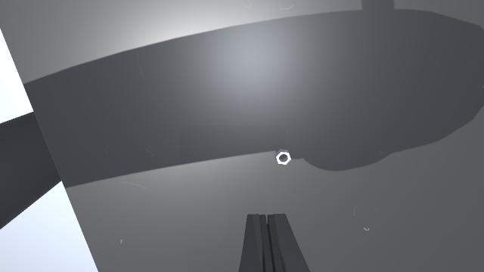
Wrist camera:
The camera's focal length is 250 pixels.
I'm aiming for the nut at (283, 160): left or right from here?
right
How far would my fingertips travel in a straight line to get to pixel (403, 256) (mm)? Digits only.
182
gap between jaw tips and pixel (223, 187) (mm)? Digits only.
88
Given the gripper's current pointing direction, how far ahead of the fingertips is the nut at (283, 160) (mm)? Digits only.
76
